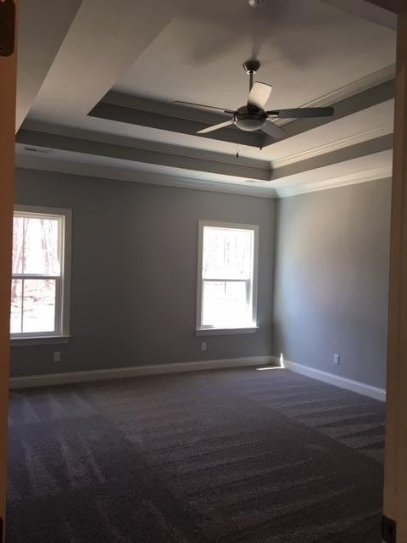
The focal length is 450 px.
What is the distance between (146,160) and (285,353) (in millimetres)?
3432

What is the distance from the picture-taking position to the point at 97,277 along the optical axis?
562 cm

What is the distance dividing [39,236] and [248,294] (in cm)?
308

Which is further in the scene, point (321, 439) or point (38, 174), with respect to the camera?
point (38, 174)

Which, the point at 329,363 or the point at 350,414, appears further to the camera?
the point at 329,363

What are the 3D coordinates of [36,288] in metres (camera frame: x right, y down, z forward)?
(-1.98, 0.21, 5.33)

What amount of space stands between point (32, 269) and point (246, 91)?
316 centimetres

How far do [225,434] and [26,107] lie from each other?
3144 mm

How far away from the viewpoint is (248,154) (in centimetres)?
554

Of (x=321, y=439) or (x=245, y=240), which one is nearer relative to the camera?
(x=321, y=439)

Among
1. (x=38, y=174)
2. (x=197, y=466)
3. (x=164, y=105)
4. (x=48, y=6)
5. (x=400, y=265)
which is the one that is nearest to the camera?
(x=400, y=265)

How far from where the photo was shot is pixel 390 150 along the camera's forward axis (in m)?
4.34

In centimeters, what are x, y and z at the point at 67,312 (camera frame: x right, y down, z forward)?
(-165, 50, 544)

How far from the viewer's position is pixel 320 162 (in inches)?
204

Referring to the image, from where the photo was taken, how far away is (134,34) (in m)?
2.55

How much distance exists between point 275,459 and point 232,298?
3391mm

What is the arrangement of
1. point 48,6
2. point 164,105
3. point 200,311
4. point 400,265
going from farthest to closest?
point 200,311 > point 164,105 > point 48,6 > point 400,265

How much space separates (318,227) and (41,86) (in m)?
3.98

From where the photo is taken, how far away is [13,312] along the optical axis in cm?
529

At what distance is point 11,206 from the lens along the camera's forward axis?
1.94 feet

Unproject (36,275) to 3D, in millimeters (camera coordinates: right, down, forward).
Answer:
(-1975, 45, 5289)

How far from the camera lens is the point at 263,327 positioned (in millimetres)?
6832

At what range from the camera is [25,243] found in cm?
525
